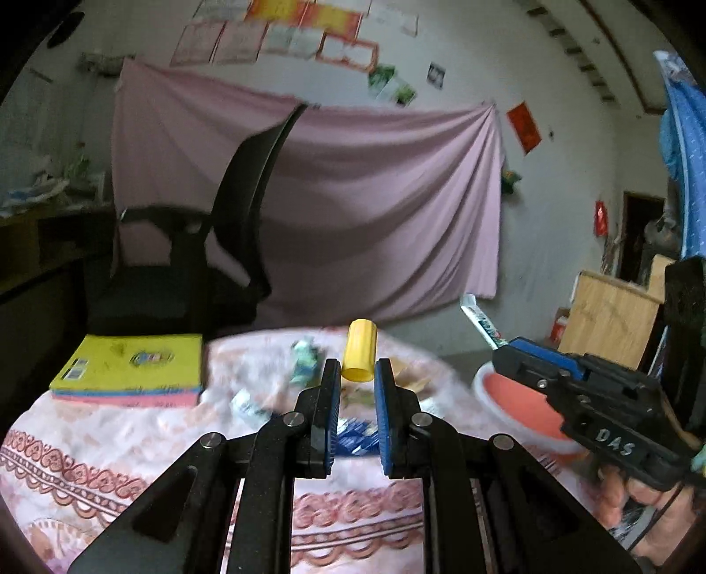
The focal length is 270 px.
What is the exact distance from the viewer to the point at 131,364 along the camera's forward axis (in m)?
0.23

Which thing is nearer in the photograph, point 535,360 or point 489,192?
point 535,360

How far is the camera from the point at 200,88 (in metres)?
0.66

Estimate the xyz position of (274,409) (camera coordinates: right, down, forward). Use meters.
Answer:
(-0.078, 0.109, 0.241)

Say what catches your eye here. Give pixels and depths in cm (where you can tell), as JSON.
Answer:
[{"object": "crumpled greenish wrapper", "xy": [305, 360], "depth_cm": 31.2}, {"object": "pink patterned tablecloth", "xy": [110, 451]}, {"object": "little yellow tube", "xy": [362, 350], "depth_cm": 12.2}, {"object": "small white packet", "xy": [247, 404]}, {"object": "yellow book", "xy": [133, 367], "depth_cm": 22.9}]

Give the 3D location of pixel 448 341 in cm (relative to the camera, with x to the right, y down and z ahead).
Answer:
(55.1, 26.0, 151.9)

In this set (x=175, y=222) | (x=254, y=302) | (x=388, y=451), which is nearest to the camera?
(x=388, y=451)

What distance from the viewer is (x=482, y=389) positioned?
1.231ft

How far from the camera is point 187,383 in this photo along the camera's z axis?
0.750ft

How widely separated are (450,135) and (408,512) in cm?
144.2

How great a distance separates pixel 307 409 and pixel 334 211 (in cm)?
102.3

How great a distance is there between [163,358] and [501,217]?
1.69m

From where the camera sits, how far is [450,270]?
1.31m

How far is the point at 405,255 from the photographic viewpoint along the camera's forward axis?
1193 mm

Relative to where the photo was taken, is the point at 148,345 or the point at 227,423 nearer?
the point at 227,423

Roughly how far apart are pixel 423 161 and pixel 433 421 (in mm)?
1274

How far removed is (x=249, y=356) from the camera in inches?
12.20

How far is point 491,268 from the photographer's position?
1.34 m
